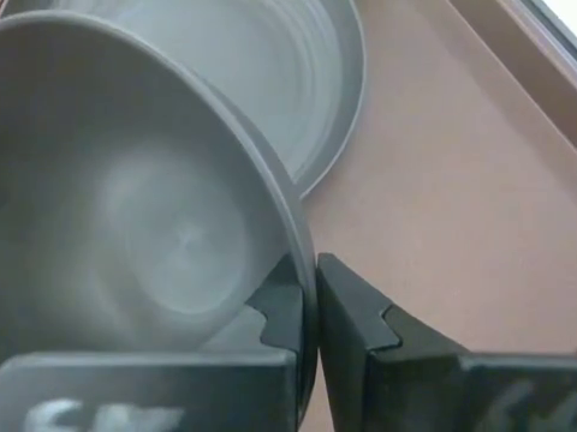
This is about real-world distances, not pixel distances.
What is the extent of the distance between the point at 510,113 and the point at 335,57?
0.133 metres

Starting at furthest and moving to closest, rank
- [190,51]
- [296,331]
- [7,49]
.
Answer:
1. [190,51]
2. [7,49]
3. [296,331]

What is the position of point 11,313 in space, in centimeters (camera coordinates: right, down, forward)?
(-11.3, 4.0, 15.2)

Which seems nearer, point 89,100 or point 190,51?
point 89,100

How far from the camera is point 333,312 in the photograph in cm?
7.8

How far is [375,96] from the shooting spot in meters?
0.290

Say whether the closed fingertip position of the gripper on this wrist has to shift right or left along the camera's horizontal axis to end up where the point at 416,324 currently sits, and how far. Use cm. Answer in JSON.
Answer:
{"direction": "right", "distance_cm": 1.8}

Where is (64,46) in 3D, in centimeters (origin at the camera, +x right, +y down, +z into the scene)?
(-7.1, -5.4, 11.9)

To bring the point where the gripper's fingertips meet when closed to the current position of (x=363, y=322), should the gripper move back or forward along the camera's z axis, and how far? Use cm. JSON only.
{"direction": "back", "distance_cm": 4.0}

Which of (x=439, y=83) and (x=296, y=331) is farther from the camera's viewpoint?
(x=439, y=83)

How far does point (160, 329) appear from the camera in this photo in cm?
15.9

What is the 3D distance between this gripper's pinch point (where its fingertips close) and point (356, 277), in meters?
0.022

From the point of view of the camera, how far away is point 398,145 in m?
0.284

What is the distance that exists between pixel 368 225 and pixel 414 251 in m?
0.036

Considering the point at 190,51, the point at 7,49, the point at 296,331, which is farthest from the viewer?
the point at 190,51

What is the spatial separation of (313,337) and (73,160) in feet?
0.402

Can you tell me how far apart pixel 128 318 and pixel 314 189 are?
0.158 meters

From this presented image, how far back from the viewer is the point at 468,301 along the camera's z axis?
26.5 cm

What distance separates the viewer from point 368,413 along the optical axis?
0.062m

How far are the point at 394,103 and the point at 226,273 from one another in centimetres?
19.9

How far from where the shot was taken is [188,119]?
135mm

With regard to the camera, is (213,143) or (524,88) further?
(524,88)

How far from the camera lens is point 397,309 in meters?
0.075

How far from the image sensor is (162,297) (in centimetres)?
16.2

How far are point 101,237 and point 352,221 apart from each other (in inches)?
6.59

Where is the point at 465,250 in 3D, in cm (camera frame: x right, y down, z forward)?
(12.1, 2.3, 27.1)

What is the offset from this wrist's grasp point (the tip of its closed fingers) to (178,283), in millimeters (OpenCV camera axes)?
(-51, 10, 51)
